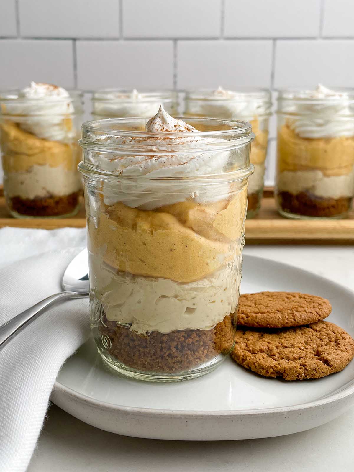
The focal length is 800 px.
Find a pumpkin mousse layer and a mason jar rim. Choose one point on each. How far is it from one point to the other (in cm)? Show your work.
Pumpkin mousse layer: at (169, 238), depth ≈ 34.4 cm
Mason jar rim: at (198, 178), depth ≈ 34.2 cm
Offset in the image plane ≈ 2.9 cm
Depth offset = 34.4 - 34.2 = 0.2 cm
Total distance = √(offset in the image plane² + depth offset²) = √(2.9² + 0.2²) = 2.9 cm
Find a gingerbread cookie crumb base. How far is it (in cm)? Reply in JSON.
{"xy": [167, 347], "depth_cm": 35.8}
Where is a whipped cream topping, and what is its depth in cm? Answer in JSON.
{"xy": [165, 165], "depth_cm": 33.9}
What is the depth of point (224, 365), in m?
0.378
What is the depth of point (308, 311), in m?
0.394
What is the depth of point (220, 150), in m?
0.346
